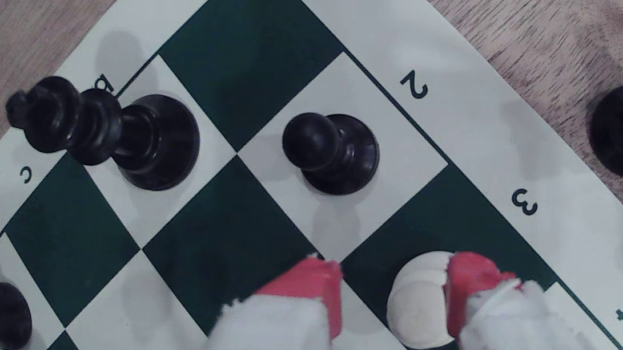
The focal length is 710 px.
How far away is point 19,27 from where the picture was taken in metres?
0.203

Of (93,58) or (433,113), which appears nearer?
(433,113)

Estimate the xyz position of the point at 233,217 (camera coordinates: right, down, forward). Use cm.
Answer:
(-2.0, 1.1, 17.5)

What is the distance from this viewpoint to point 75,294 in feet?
0.614

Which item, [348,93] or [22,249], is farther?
[22,249]

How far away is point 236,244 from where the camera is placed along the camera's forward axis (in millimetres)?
174

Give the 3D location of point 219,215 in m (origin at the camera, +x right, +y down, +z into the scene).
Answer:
(-0.023, 0.010, 0.176)

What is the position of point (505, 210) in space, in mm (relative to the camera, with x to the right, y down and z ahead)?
(44, 8, 157)

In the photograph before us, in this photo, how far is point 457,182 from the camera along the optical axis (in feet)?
0.526

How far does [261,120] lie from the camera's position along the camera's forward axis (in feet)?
0.575

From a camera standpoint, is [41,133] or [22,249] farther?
[22,249]

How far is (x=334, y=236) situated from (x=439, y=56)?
5.0 centimetres

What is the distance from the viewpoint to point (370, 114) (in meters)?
0.167

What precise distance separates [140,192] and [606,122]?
0.390 feet

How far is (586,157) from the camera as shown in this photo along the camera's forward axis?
15.4cm

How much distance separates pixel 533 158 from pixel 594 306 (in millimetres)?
38

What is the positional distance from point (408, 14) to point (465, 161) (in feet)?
0.126

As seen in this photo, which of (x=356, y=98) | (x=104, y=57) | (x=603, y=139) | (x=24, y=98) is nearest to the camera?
(x=24, y=98)

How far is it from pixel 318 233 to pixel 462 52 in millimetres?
55

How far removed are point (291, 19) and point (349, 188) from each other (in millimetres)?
46

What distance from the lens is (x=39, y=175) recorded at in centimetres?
19.4

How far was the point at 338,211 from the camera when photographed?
0.168 m

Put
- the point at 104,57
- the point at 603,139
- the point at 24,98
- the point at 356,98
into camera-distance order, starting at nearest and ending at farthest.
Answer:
the point at 24,98 → the point at 603,139 → the point at 356,98 → the point at 104,57
